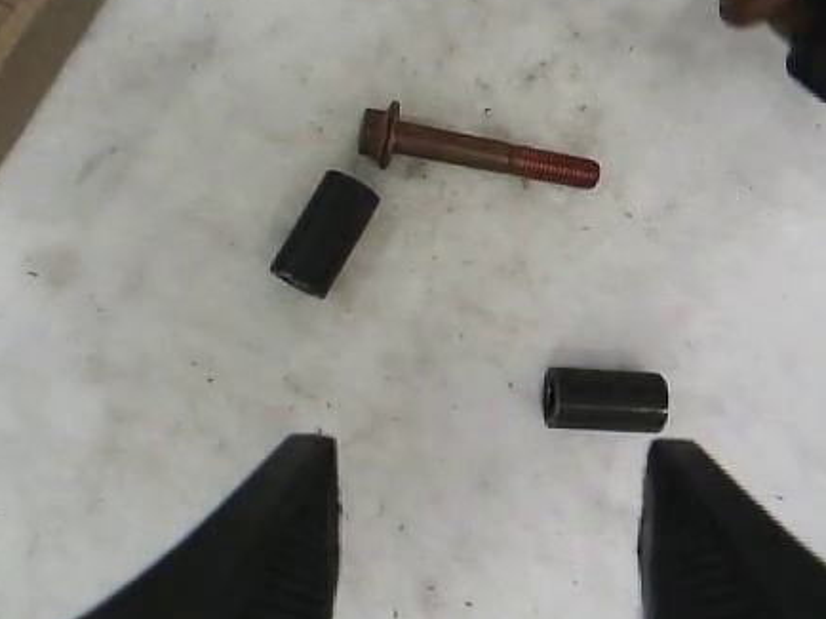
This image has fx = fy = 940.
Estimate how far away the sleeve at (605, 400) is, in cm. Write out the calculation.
True span ≈ 3.5 cm
Endpoints: (542, 397), (666, 403)
Span in the image = sqrt((666 - 542)^2 + (403 - 397)^2) = 124 px
Depth = focal length * true span / span in the image = 940 * 3.5 / 124 = 26.5 cm
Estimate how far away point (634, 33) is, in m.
0.302
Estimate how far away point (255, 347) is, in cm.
26.6
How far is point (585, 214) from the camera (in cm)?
29.0
